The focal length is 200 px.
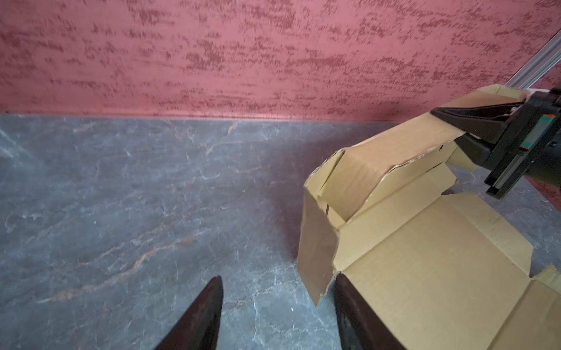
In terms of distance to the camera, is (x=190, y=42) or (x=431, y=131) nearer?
(x=431, y=131)

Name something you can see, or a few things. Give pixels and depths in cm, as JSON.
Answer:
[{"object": "cardboard", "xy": [425, 257], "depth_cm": 31.3}]

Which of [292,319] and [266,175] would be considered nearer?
[292,319]

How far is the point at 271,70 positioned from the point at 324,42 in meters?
0.111

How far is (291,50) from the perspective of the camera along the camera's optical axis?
377 millimetres

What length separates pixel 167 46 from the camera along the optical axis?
344 mm

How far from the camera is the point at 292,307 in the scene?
0.254m

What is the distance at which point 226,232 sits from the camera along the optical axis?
0.298 meters

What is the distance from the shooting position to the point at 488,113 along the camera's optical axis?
21.8 cm

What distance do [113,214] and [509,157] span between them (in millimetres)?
482

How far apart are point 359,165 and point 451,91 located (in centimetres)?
53.3

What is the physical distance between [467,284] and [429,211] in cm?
11.4

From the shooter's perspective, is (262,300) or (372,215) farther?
(372,215)

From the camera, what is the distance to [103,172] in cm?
32.8

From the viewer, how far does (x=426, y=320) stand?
26.2cm

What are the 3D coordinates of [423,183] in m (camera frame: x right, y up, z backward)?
(0.272, -0.017, -0.370)

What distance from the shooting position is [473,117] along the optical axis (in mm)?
206

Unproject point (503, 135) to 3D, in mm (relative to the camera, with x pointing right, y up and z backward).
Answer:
(210, 33, -183)
